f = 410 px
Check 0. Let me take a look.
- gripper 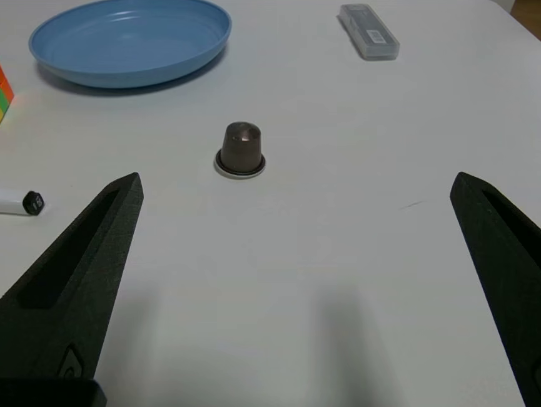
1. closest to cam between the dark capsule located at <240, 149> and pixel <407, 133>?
Should be the dark capsule located at <240, 149>.
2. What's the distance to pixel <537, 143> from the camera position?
Roughly 12.5 inches.
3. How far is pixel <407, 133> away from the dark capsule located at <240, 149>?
~5.6 inches
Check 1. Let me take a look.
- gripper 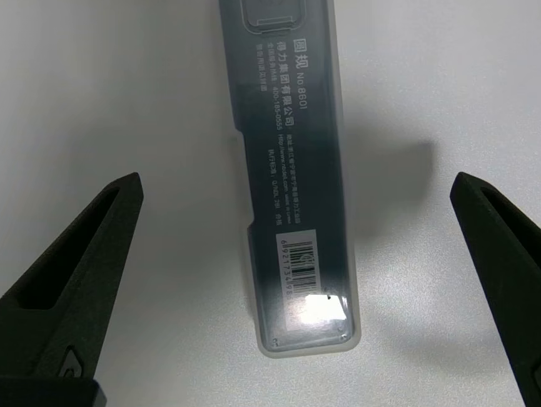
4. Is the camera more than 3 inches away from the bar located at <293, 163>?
Yes
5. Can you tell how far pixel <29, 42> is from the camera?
Close to 5.3 inches.
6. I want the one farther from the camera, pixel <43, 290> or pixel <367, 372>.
Looks like pixel <367, 372>.
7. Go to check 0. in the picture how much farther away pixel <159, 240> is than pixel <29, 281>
That's about 6.5 inches.
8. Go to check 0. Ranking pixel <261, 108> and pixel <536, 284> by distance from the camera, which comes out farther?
Pixel <261, 108> is the farther one.
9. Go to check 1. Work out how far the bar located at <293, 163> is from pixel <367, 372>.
approx 3.6 inches
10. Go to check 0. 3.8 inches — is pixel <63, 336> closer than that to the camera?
Yes
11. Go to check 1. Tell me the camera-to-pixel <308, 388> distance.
It's 6.4 inches away.
